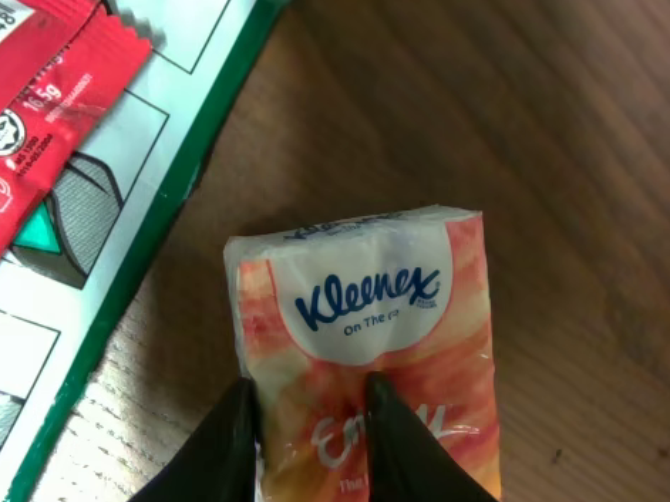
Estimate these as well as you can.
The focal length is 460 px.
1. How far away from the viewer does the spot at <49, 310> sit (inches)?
3.3 inches
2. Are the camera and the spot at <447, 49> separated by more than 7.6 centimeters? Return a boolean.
True
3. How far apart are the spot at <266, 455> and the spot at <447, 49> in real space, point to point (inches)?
4.0 inches
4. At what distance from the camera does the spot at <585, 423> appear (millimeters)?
138 millimeters
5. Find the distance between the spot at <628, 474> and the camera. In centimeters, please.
14.4 centimeters
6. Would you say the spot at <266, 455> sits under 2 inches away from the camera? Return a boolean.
False
